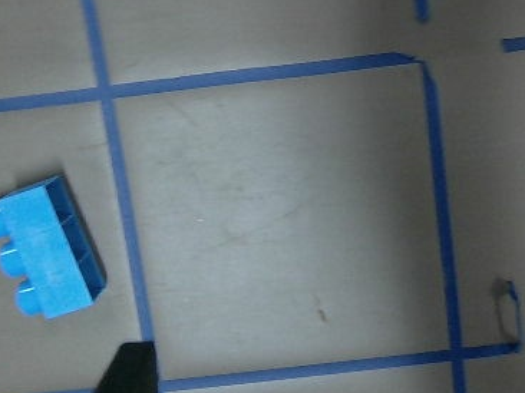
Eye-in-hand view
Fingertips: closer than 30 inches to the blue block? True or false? True
